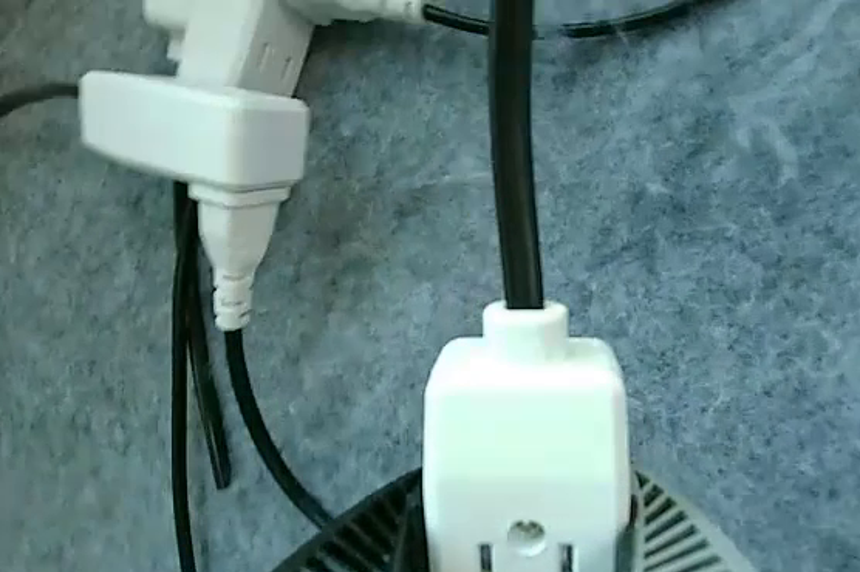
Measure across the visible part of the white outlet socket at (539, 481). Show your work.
True size ≈ 3.3 cm
Edge pixels: (423, 481), (630, 481)
Size in the image = 630 − 423 = 207 px
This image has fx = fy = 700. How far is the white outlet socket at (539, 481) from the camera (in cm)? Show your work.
Distance from the camera = focal length × true size ÷ size in the image = 700 × 3.3 ÷ 207 = 11.2 cm
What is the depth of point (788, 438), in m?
0.16
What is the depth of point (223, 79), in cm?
17.9
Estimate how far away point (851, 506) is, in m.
0.15
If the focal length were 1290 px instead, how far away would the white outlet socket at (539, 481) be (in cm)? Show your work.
Distance from the camera = focal length × true size ÷ size in the image = 1290 × 3.3 ÷ 207 = 20.6 cm
